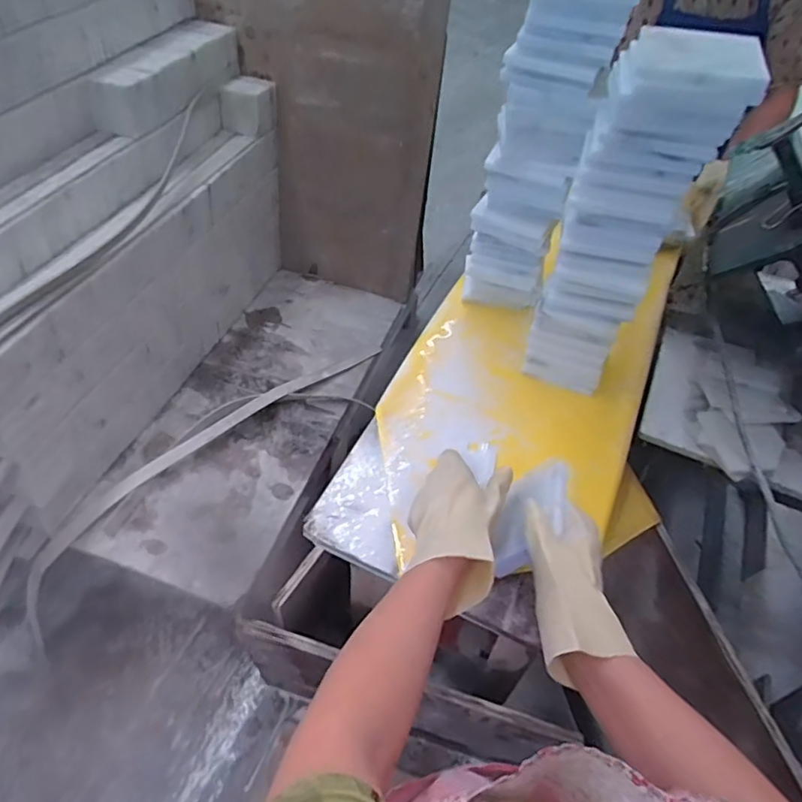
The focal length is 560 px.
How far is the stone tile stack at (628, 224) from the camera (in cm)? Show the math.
Endpoints: (720, 34), (526, 373)
Actual size ≈ 42.5 cm
Apparent size = √((720 - 526)² + (373 - 34)²) = 391 px
Distance = focal length × actual size / apparent size = 560 × 42.5 / 391 = 60.9 cm
